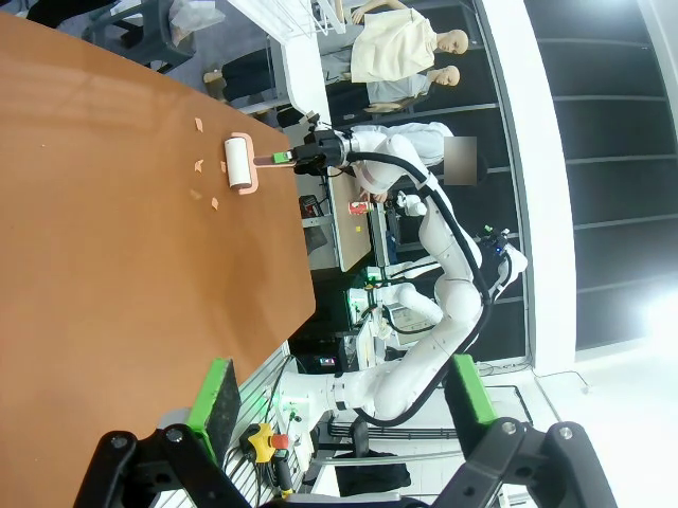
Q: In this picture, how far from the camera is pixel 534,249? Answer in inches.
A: 138.1 inches
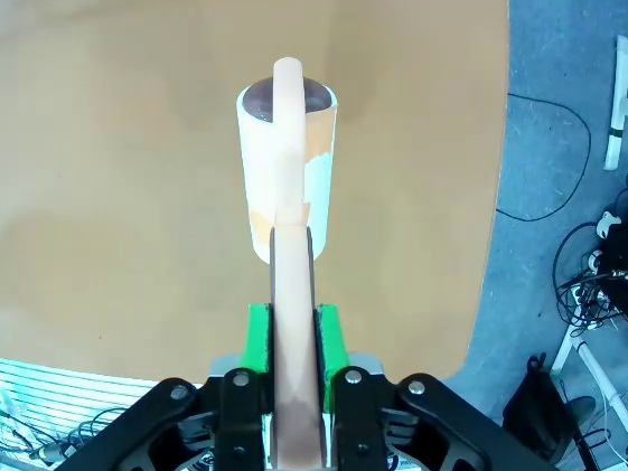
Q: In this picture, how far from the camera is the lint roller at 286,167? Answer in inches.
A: 6.2 inches
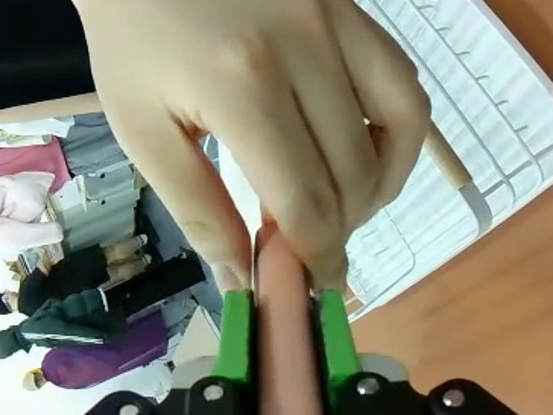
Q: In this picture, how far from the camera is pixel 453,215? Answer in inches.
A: 21.3 inches
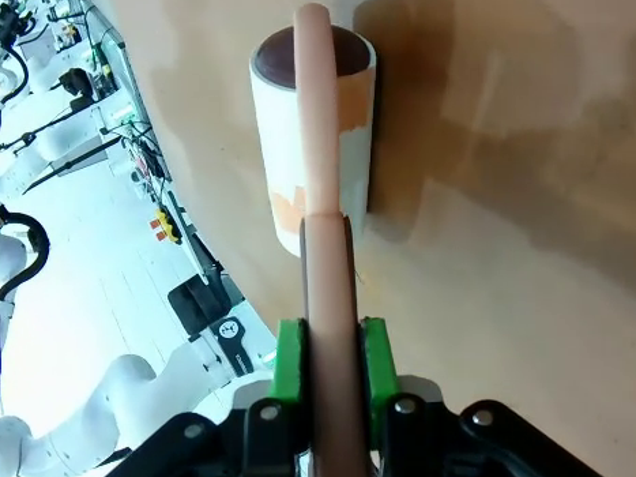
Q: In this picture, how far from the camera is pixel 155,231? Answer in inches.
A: 80.8 inches
